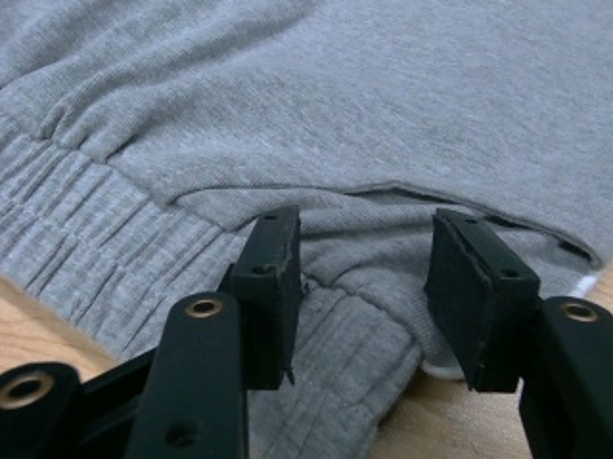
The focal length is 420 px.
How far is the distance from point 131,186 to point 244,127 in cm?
3.9

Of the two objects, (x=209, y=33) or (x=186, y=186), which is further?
(x=209, y=33)

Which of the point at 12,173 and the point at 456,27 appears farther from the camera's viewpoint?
the point at 456,27

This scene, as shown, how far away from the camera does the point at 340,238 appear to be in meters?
0.109

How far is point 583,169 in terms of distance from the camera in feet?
0.391

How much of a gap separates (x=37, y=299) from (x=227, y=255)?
0.056 meters

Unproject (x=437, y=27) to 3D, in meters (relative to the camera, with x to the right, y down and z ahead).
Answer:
(0.055, -0.085, 0.170)

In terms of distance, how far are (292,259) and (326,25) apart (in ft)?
0.430

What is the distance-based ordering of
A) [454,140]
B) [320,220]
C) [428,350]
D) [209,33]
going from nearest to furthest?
1. [428,350]
2. [320,220]
3. [454,140]
4. [209,33]

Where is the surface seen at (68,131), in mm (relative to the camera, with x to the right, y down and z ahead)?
(-75, -31, 136)

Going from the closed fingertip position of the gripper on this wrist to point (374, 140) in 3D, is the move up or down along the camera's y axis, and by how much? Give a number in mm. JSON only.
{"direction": "up", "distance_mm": 34}

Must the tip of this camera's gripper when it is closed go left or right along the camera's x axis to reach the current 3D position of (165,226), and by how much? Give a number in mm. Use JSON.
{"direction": "left", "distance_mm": 52}

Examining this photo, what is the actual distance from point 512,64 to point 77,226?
0.526 feet

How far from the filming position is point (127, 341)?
3.82 inches

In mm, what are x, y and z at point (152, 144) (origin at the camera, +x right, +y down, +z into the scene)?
(-47, -26, 132)

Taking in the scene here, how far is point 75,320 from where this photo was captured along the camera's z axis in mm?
102

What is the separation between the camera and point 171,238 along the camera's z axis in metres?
0.107

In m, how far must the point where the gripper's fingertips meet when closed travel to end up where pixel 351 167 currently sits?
0.027

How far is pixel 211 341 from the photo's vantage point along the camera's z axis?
0.201 ft

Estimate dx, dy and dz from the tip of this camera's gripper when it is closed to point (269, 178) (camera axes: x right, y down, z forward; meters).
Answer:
(-0.026, -0.021, 0.006)

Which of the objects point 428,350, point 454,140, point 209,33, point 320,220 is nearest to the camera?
point 428,350

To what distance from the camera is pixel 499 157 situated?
0.124m

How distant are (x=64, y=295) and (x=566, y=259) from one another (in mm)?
125

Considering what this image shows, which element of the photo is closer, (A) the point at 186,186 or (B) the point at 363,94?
(A) the point at 186,186

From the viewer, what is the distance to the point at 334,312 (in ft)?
0.305

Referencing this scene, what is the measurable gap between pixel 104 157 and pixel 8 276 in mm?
41

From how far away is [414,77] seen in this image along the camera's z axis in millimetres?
154
